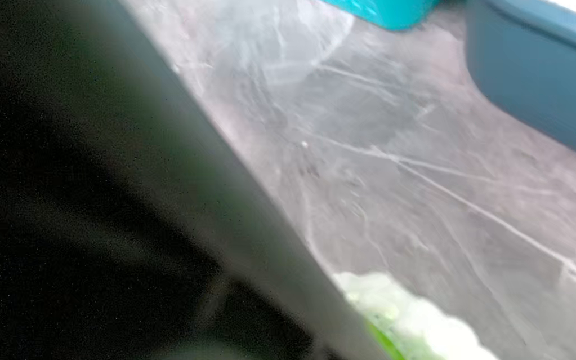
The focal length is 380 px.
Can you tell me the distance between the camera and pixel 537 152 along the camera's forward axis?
0.533ft

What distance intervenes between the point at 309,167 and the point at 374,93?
4.8 cm

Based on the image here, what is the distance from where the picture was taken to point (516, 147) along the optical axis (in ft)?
0.544

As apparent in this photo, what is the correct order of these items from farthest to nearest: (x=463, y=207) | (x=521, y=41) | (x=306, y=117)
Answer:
1. (x=306, y=117)
2. (x=463, y=207)
3. (x=521, y=41)

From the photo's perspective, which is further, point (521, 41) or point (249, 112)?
point (249, 112)

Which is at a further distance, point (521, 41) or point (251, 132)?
point (251, 132)

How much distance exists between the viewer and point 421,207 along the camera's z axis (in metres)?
0.164

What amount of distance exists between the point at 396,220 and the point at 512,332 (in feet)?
0.192

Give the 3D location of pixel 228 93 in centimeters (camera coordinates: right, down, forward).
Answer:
(-3.4, -4.5, 22.3)

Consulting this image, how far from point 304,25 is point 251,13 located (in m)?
0.038

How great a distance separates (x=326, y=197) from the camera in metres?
0.178

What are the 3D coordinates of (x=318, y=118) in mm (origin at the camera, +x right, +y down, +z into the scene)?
(16, -29, 199)

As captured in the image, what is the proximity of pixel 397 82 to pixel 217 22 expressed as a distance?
0.124 meters

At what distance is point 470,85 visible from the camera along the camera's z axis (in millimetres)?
185

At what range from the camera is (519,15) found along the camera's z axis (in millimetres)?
122

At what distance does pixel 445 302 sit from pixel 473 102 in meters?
0.088

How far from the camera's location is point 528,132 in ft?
0.550

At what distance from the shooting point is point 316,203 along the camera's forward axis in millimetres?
178

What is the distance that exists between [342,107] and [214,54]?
0.091m

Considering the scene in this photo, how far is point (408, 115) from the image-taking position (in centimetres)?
18.6

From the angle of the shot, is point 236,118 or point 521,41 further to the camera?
point 236,118

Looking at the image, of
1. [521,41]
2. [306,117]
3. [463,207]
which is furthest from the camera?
[306,117]

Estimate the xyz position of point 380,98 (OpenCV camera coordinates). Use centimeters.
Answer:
(4.6, -3.7, 19.4)
